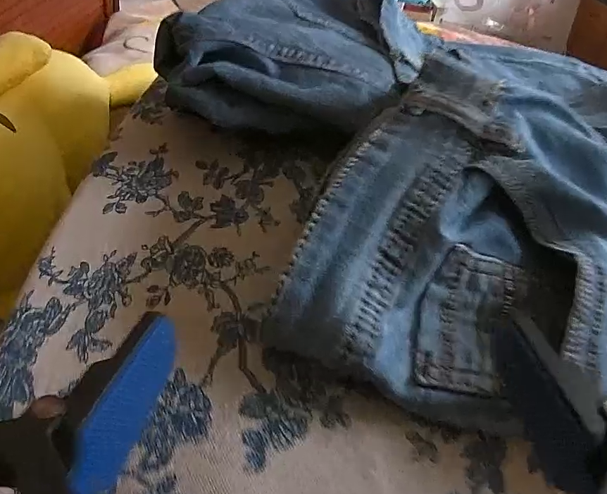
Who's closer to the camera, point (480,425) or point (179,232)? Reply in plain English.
Looks like point (480,425).
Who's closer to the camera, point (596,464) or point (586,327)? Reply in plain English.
Looks like point (596,464).
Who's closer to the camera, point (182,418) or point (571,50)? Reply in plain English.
Looks like point (182,418).
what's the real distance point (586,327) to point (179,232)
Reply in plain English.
I'd say 16.7 centimeters.
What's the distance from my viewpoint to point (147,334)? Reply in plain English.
Maybe 9.8 centimeters.
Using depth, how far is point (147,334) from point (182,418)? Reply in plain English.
approx 4.7 centimeters
